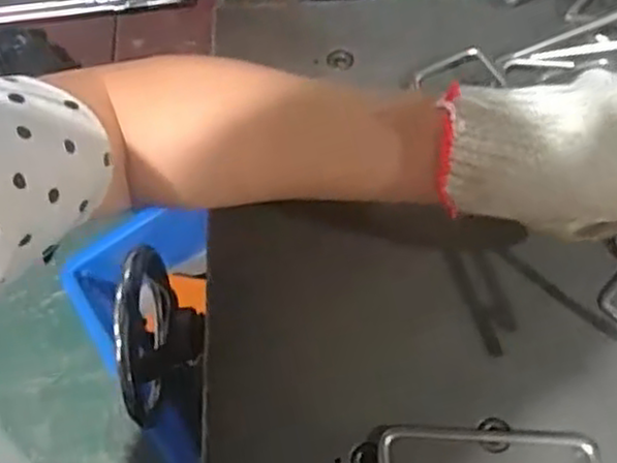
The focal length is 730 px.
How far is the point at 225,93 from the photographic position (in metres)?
0.382

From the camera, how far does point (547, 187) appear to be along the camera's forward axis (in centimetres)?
31.2

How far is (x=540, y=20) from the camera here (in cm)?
48.9

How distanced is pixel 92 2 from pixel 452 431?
25.43 inches

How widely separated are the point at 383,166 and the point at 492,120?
0.184 ft

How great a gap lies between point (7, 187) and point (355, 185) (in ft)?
0.530

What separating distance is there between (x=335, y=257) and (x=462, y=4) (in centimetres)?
21.2

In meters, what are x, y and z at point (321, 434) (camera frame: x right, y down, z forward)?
(0.007, 0.103, 0.364)

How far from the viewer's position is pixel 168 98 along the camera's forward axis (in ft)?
1.270

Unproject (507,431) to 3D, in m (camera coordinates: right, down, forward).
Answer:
(0.099, 0.100, 0.360)

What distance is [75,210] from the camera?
0.372 m

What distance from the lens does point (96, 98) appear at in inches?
15.42

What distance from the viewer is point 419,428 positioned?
0.361 meters

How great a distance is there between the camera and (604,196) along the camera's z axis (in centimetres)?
29.9

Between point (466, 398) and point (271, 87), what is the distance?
7.33 inches

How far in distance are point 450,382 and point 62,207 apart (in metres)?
0.214

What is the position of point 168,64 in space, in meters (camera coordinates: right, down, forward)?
(-0.076, -0.091, 0.404)

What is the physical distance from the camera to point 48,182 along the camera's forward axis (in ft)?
1.137
